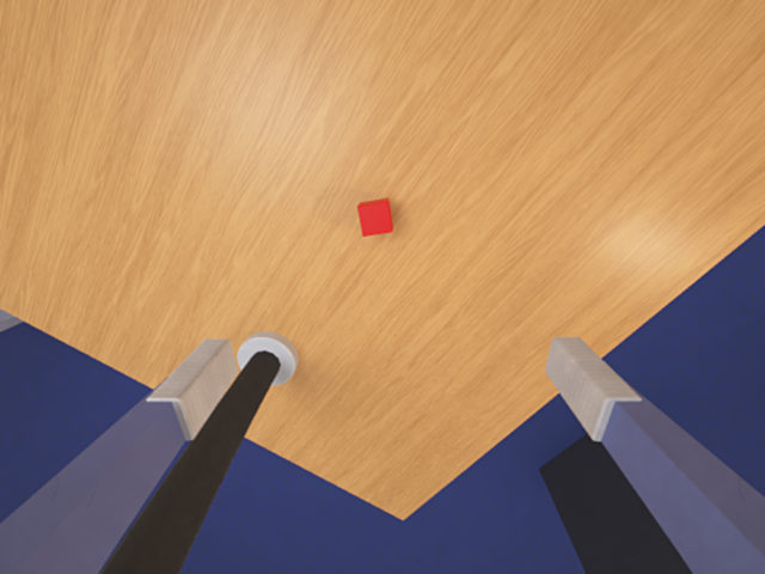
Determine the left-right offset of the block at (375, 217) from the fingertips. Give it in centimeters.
1.5 centimeters to the left, more or less.
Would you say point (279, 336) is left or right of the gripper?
left
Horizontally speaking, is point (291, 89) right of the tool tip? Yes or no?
no
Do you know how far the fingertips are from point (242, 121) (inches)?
About 15.3 inches.
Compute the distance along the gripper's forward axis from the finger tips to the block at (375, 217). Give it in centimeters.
28.9 centimeters from the fingertips.
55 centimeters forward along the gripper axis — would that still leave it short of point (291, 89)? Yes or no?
no
